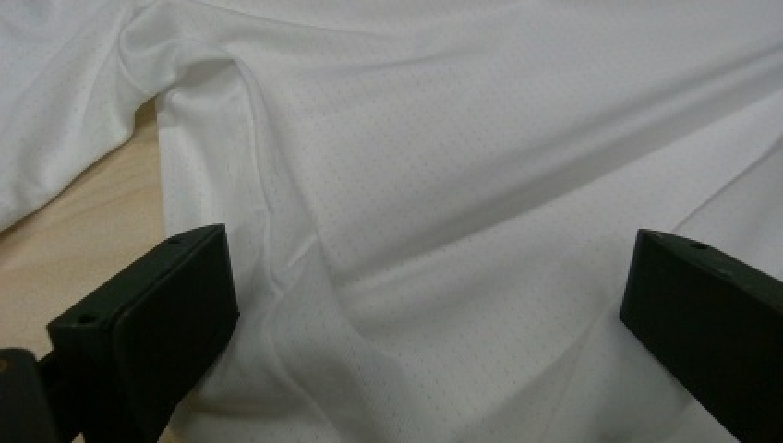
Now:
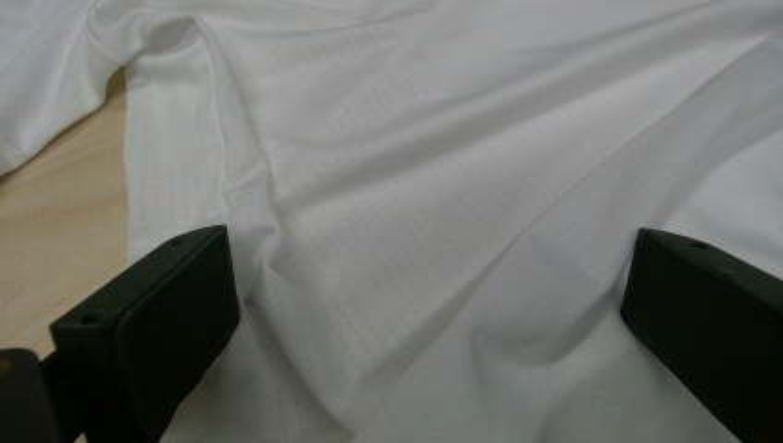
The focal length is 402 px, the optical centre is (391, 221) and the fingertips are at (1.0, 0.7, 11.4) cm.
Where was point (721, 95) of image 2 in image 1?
out of view
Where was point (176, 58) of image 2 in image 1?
[212, 96]
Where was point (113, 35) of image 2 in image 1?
[145, 66]
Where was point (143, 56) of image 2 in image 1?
[175, 89]
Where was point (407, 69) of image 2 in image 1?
[473, 117]
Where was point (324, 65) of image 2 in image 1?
[380, 107]
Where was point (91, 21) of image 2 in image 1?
[121, 43]
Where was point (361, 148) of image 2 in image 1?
[431, 208]
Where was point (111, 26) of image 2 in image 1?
[143, 52]
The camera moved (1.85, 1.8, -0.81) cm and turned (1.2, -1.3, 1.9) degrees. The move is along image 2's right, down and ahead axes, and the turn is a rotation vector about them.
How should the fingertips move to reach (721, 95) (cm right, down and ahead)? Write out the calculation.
Match in image 1: out of view, so can't triangulate
Depth ≈ 12.7 cm
Right of the camera = (x - centre x) × depth / focal length = (721 - 391) × 12.7 / 402 = 10.4 cm
Down from the camera = (y - centre y) × depth / focal length = (95 - 221) × 12.7 / 402 = -4.0 cm
From the fingertips = (right, down, depth) - fingertips = (10.4, -4.0, 12.7) - (1.0, 0.7, 11.4) = (9.4, -4.7, 1.3) cm
Would closing now pinch that exact spot? no
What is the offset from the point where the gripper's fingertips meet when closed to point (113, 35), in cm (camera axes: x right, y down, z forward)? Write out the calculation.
Match in image 1: (145, 66)
Lens distortion: small
With the camera's turn undone = (145, 66) rotated by (-1.2, 1.3, -1.9) degrees = (154, 85)
Shift in y = 85 - 35 = 50 px
Pixels from centre = 85 - 221 = -136 px
Depth = (focal length × move down - pixels from centre × move ahead) / shift = (402 × 1.8 - (-136) × (-0.81)) / 50 = (723.6 - 110.16) / 50 = 613.44 / 50 = 12.3 cm
Right of the camera = (x - centre x) × depth / focal length = (113 - 391) × 12.3 / 402 = -8.5 cm
Down from the camera = (y - centre y) × depth / focal length = (35 - 221) × 12.3 / 402 = -5.7 cm
From the fingertips = (right, down, depth) - fingertips = (-8.5, -5.7, 12.3) - (1.0, 0.7, 11.4) = (-9.5, -6.4, 0.9) cm
Would closing now pinch that exact spot? no
